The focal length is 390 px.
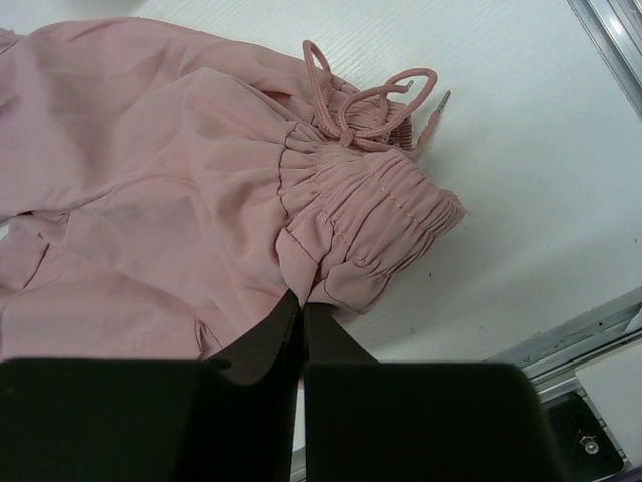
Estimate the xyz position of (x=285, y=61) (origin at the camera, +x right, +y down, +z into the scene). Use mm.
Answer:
(-24, -123, 260)

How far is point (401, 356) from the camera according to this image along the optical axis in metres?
0.336

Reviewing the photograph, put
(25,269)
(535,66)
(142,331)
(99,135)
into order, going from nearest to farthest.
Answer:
(535,66) → (99,135) → (142,331) → (25,269)

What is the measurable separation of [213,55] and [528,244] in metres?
0.268

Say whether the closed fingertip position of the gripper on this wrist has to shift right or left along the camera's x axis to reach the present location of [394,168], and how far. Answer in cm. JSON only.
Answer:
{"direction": "right", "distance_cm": 3.4}

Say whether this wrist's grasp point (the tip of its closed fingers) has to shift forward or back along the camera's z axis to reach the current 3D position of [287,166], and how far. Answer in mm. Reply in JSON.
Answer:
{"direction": "forward", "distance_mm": 28}

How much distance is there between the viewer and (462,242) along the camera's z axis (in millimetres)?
310

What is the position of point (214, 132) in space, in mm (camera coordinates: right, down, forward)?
(-57, -61, 207)

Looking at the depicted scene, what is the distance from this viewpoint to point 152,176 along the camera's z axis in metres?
0.271

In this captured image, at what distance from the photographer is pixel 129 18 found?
12.10 inches

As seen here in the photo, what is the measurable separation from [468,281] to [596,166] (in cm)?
12.3

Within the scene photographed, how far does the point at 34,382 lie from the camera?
3.2cm

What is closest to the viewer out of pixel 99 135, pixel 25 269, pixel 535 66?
pixel 535 66

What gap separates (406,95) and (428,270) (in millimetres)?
138

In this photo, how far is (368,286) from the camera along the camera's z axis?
14.4cm

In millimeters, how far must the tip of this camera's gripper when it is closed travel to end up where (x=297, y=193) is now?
41

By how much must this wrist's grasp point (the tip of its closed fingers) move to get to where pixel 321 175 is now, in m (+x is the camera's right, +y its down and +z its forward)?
(0.006, -0.046, 0.013)

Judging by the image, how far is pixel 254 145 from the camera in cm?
19.2

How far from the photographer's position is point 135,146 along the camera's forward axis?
0.289 m

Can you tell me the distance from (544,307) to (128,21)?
0.396 metres

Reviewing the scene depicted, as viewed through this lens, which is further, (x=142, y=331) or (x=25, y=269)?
(x=25, y=269)

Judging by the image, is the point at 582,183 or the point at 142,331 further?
the point at 142,331

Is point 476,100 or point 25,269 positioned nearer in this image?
point 476,100

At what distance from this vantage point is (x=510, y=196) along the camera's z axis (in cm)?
29.7

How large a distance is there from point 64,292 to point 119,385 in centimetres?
39.6

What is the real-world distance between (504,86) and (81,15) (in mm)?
366

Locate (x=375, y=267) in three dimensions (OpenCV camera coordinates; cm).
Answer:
(2.0, 0.7, 14.3)
